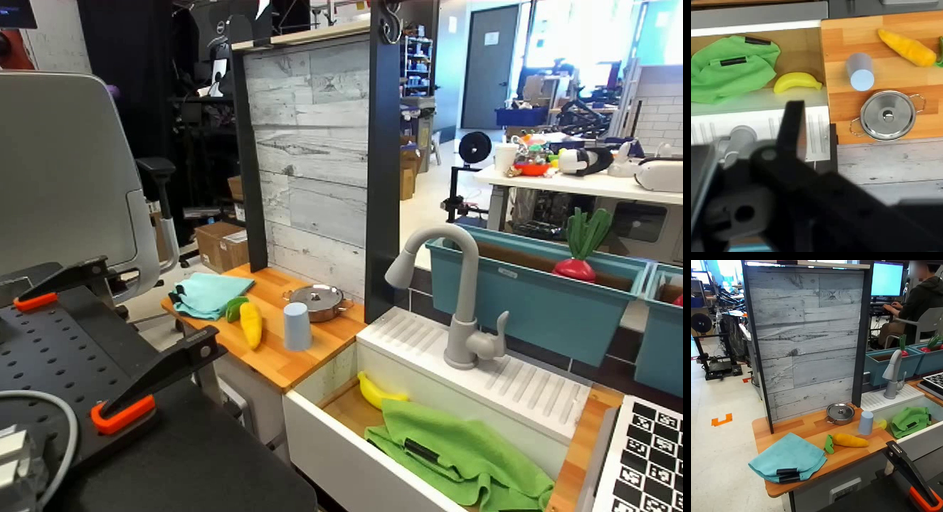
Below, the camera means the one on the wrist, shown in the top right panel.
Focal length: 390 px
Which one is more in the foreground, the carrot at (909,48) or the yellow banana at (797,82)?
The carrot.
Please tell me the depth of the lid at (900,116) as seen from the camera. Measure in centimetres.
~70.9 cm.
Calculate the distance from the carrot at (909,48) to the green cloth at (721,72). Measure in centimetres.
~37.1 cm.
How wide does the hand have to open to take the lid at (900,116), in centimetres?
~9.4 cm.
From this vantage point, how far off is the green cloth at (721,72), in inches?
~30.4 in.
